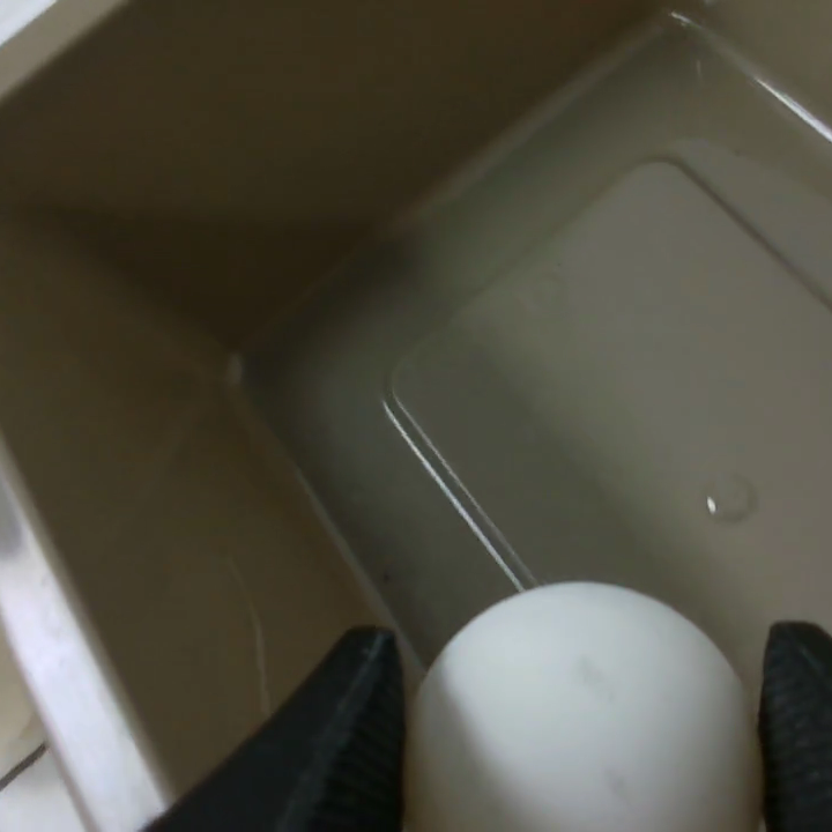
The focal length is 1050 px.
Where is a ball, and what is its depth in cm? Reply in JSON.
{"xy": [582, 723], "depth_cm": 9.8}
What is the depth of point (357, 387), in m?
0.27
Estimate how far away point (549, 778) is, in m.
0.10
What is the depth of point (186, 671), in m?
0.17
